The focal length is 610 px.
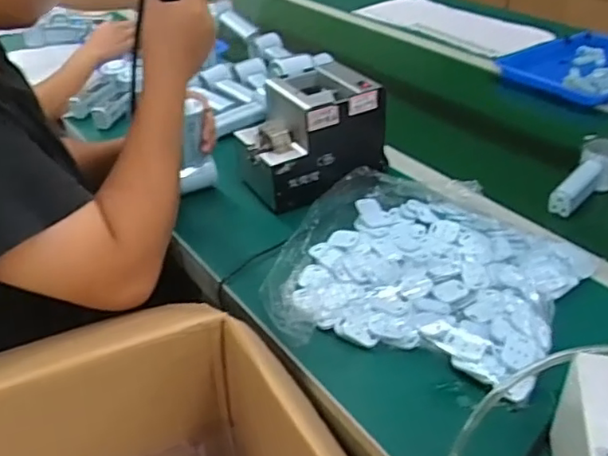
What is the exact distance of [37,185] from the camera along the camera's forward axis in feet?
1.741

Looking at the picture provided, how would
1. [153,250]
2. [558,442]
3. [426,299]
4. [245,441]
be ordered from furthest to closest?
[426,299] > [153,250] > [245,441] > [558,442]

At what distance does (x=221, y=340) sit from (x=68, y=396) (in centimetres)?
13.7

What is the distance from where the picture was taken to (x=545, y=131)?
128.8 cm

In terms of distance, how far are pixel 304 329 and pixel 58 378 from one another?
0.229m

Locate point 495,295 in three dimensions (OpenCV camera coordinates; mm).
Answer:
(212, 75, 676)

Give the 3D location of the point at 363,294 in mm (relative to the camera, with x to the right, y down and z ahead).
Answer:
(67, 75, 686)

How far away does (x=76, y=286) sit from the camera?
58.0cm

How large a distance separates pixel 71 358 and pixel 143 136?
0.785ft

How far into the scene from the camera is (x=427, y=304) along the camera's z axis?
67.8 cm

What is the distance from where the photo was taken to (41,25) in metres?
1.580

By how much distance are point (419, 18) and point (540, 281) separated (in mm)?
1171

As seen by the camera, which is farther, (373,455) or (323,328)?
(323,328)

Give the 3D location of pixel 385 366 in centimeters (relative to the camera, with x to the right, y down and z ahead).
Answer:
(8.4, 14.3, 62.8)

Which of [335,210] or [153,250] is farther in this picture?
[335,210]

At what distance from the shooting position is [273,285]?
0.698 meters

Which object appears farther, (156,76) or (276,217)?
(276,217)

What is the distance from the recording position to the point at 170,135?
26.17 inches

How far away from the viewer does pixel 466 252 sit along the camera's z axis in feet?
2.431

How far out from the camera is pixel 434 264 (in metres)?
0.738

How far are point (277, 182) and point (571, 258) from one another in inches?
14.99

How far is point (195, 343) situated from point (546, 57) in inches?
45.21

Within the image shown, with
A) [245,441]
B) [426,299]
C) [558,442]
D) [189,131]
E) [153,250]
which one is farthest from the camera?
[189,131]
